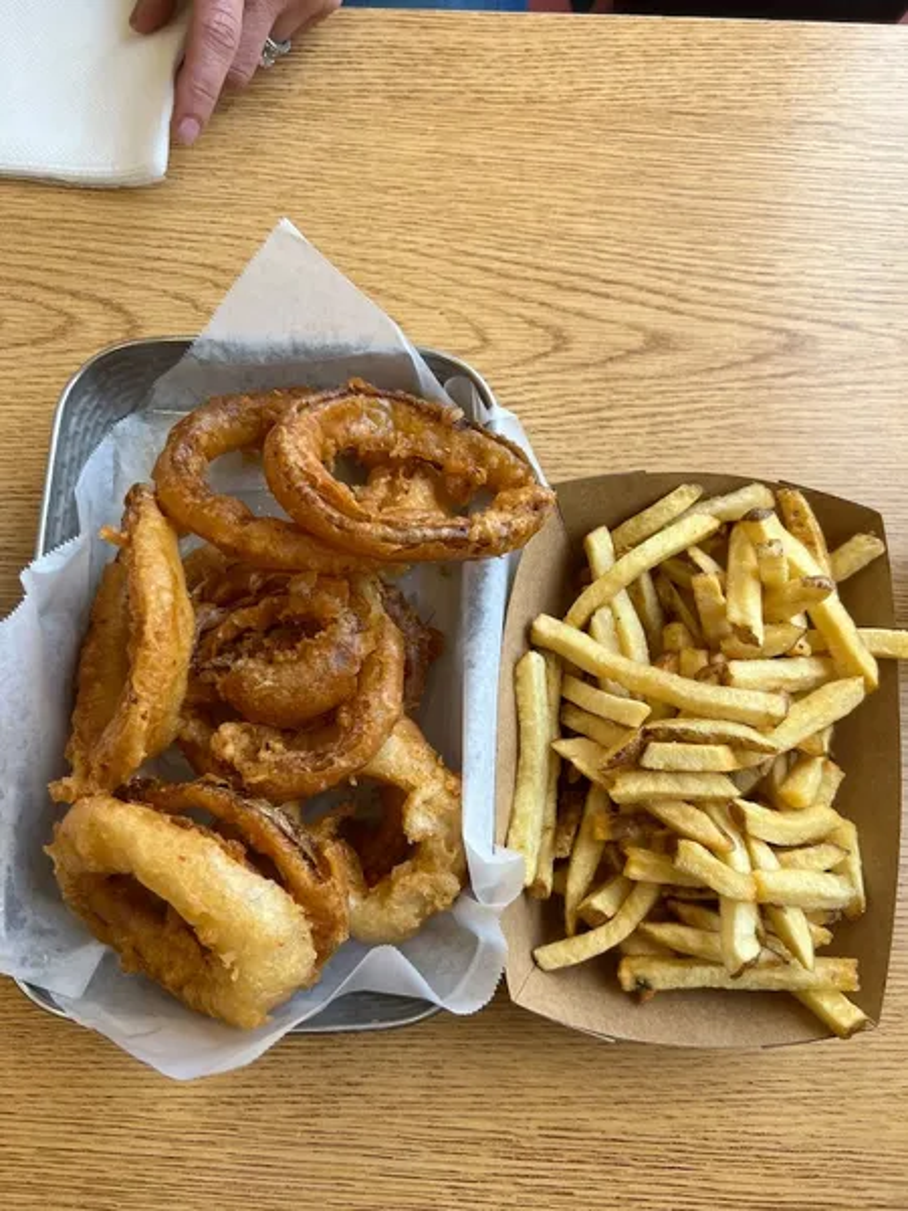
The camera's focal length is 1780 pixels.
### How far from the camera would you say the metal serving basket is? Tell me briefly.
About 64.0 cm.

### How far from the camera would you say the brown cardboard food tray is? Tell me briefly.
About 64.9 cm.

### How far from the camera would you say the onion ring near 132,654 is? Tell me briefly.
About 59.3 cm.

